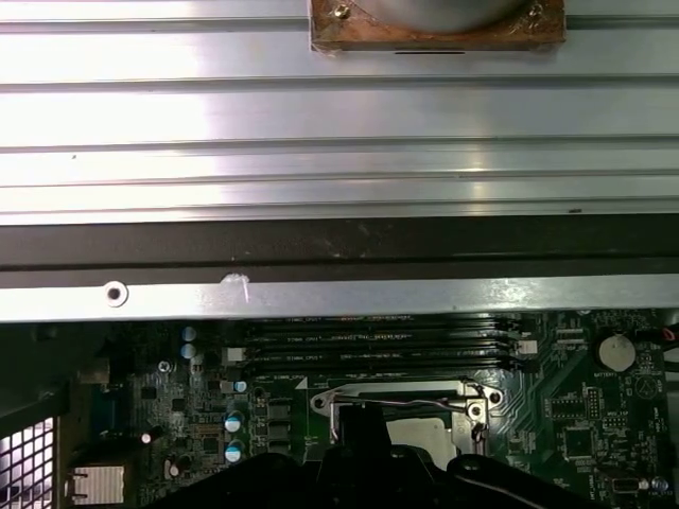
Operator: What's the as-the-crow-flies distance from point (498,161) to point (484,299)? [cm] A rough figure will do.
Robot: 20 cm
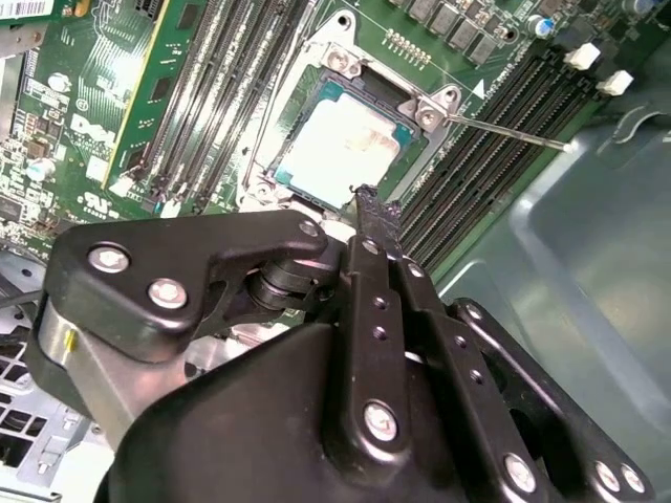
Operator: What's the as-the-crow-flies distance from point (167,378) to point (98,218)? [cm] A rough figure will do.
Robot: 18 cm
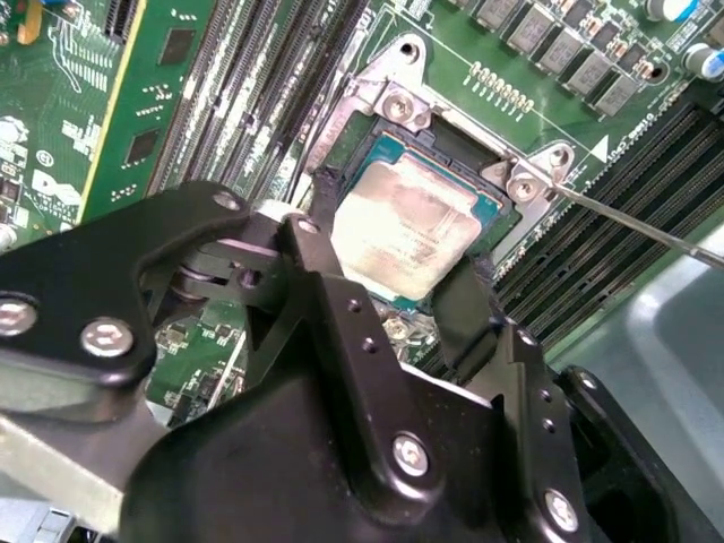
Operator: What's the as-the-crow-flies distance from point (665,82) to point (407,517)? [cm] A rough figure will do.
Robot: 13 cm
